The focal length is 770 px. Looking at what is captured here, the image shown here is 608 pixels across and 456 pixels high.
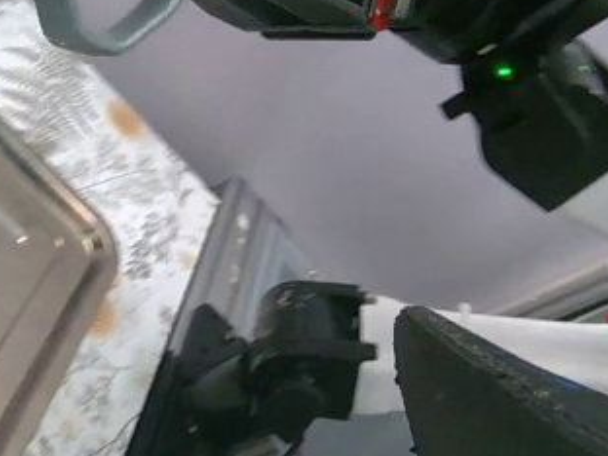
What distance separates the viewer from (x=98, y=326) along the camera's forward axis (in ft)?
1.715

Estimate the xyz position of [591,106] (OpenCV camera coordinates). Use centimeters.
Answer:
(12.2, -5.2, 35.2)

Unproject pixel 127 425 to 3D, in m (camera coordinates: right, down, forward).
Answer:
(-0.118, 0.133, 0.501)

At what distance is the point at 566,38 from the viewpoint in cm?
33.3

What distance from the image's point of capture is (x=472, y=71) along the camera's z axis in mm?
357

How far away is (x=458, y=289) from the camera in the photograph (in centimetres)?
84.6

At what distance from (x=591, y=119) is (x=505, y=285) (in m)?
0.502

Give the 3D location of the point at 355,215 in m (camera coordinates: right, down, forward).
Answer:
(0.050, -0.013, 0.804)

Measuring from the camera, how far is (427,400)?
13.6cm

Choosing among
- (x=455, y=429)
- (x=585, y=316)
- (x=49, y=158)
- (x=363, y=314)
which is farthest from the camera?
(x=585, y=316)

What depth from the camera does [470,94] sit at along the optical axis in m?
0.356

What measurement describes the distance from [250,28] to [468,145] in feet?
1.653

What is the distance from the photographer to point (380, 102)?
0.727m

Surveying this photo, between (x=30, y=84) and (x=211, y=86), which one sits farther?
(x=211, y=86)

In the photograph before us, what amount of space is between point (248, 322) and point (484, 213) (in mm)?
268

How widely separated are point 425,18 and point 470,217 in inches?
19.68

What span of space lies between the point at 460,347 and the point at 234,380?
1.349ft

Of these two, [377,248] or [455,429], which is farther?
[377,248]

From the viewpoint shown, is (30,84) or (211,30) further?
(211,30)

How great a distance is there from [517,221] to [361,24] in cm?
57.6

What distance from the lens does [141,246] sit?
1.990 ft

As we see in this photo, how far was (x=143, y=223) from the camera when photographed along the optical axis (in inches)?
24.47

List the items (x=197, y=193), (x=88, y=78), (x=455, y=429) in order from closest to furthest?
1. (x=455, y=429)
2. (x=88, y=78)
3. (x=197, y=193)
